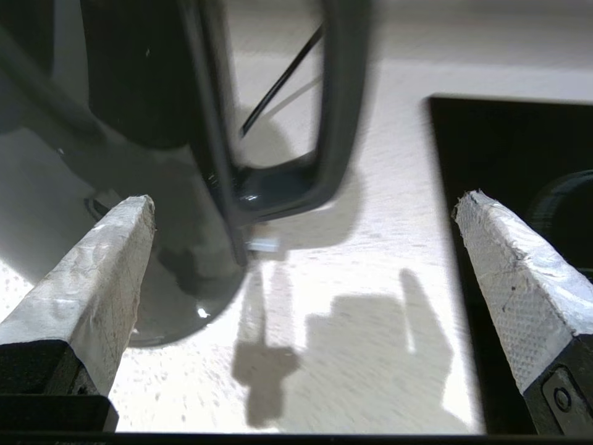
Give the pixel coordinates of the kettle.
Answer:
(147,81)

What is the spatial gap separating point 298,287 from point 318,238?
4.4 cm

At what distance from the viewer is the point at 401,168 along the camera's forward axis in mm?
358

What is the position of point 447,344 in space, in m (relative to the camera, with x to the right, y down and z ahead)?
(0.103, 0.083, 0.280)

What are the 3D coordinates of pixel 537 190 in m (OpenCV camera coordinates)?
(0.202, -0.027, 0.351)

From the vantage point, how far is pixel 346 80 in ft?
0.49

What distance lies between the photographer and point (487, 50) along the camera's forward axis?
1.382ft

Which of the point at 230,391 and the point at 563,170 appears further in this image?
the point at 563,170

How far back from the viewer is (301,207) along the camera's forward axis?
0.668 feet

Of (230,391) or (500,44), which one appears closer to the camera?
(230,391)

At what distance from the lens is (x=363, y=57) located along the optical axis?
0.476 ft

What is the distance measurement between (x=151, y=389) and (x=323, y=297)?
13.0 centimetres

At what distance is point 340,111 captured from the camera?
6.32 inches

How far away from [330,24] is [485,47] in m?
0.36

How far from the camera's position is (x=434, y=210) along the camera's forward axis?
1.105 ft

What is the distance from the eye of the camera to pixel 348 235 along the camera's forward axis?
1.051ft

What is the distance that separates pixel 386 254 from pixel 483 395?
4.43 inches
